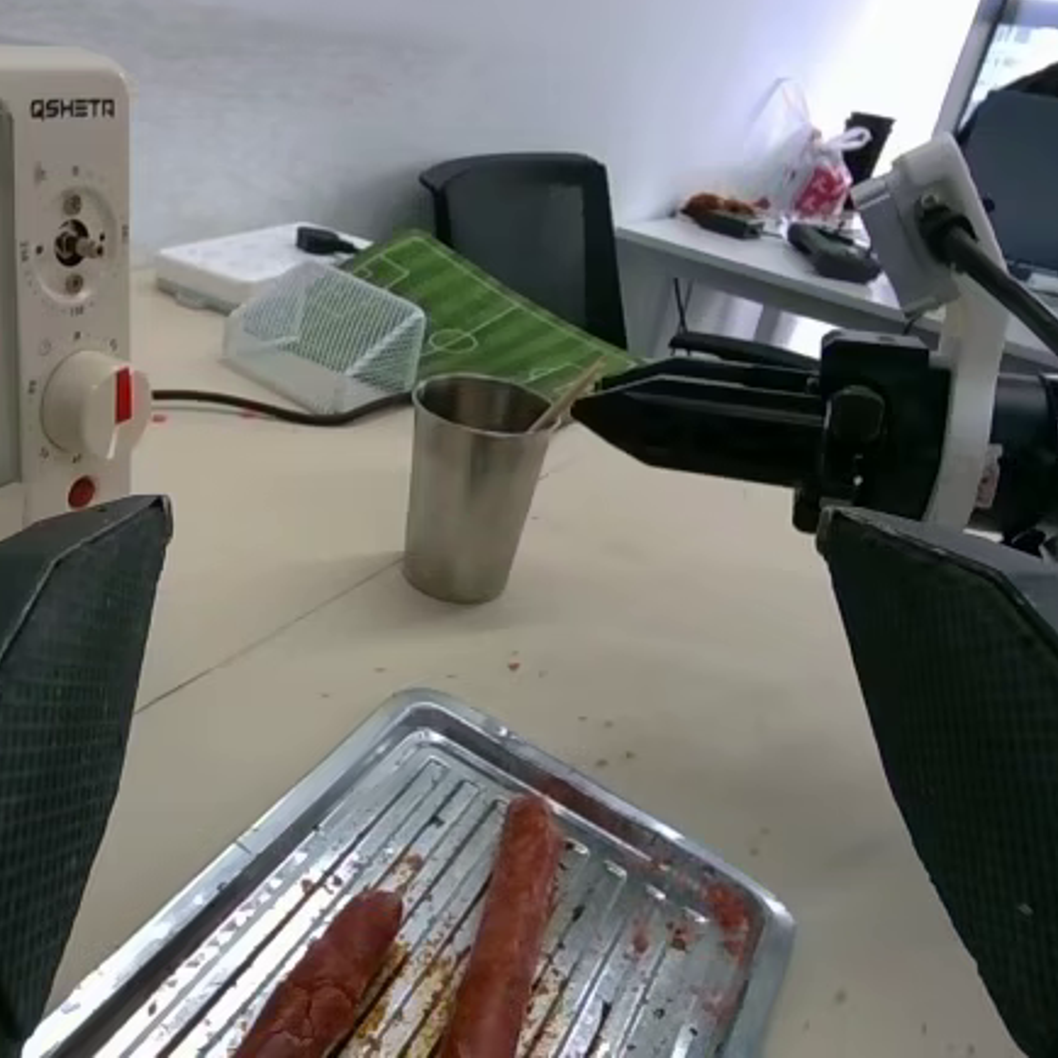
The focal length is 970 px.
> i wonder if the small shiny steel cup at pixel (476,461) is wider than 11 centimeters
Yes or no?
No.
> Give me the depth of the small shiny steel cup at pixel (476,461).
Somewhere near 0.386 meters.
